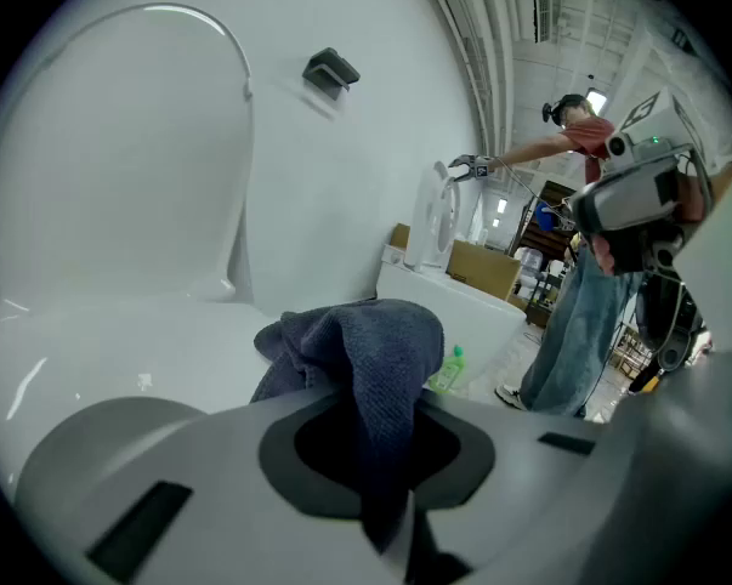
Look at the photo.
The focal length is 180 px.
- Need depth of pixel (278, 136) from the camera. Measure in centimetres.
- 44.2 centimetres or so.
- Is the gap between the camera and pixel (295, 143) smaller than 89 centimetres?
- yes
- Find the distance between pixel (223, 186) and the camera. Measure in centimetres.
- 18.2 centimetres.
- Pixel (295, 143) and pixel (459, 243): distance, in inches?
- Around 36.9 inches.
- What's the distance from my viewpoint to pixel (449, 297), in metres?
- About 0.676 metres from the camera.
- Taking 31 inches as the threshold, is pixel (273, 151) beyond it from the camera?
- no
